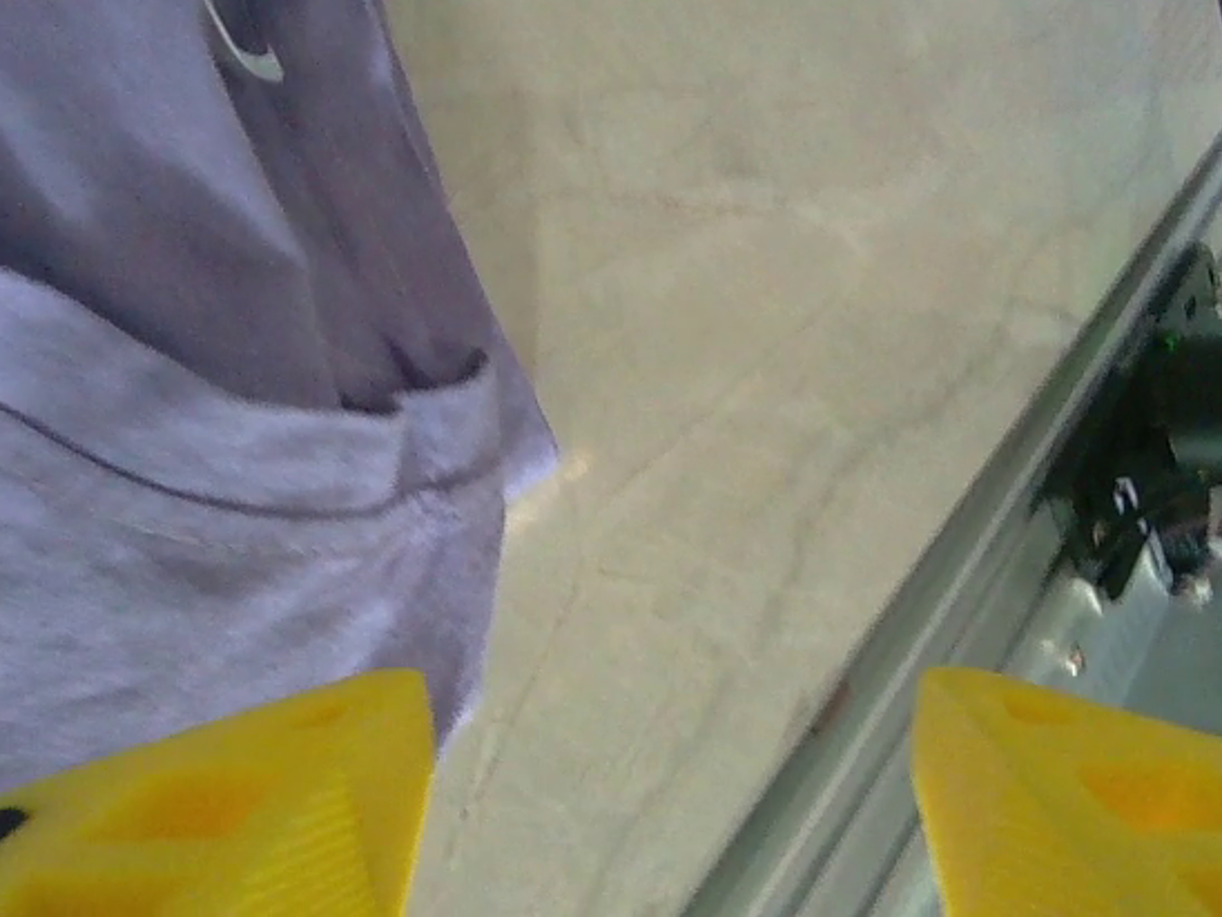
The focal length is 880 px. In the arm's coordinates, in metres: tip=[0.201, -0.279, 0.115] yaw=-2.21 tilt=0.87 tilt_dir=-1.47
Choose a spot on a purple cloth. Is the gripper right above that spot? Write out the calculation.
Purple cloth: at (255, 420)
Going straight down, the gripper lands at: (347, 611)
Gap right in the picture ≈ -0.021 m
Gap up in the picture ≈ 0.034 m
Picture right, in the arm's axes = (cos(yaw), sin(yaw)) = (cos(-2.21), sin(-2.21)) = (-0.597, -0.803)
Picture up, in the arm's axes = (-sin(yaw), cos(yaw)) = (0.803, -0.597)
Move = gap right * picture right + gap up * picture up = -0.021 * (-0.597, -0.803) + 0.034 * (0.803, -0.597) = (0.040, -0.003) m
Target = tip + move = (0.201, -0.279) + (0.040, -0.003) = (0.241, -0.282) m
Distance to move = sqrt(0.040^2 + (-0.003)^2) = 0.040 m
Lined up (within 0.02 m)? 0.040 >= 0.02, so no
